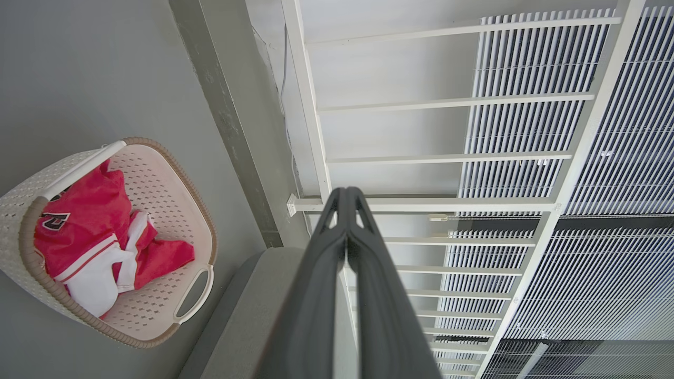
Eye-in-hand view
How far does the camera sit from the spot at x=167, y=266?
around 46 centimetres
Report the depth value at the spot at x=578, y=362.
around 152 centimetres
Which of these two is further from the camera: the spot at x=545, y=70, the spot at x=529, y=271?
the spot at x=529, y=271
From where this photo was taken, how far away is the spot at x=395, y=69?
around 94 centimetres
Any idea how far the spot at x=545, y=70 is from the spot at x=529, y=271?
around 81 centimetres
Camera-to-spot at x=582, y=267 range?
around 110 centimetres
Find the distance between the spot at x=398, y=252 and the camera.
around 125 centimetres
